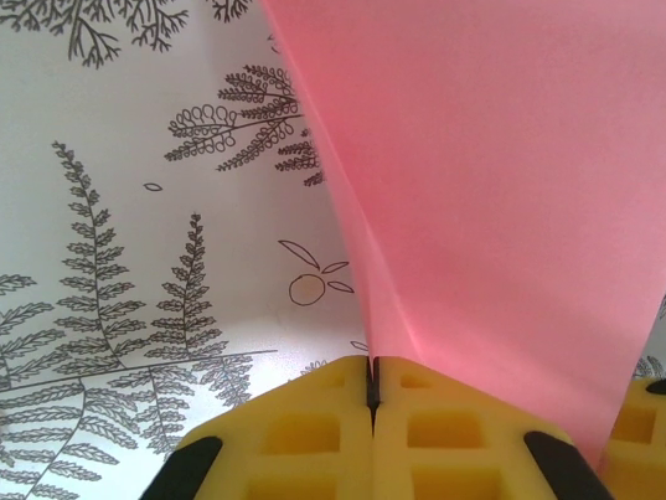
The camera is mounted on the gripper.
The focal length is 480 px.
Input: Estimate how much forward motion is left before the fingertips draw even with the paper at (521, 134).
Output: 2.4 centimetres
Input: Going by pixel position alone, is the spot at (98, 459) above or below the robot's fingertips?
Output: below
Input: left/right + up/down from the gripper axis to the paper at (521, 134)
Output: 3.0 centimetres right, 4.2 centimetres up
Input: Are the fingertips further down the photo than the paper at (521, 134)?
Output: yes
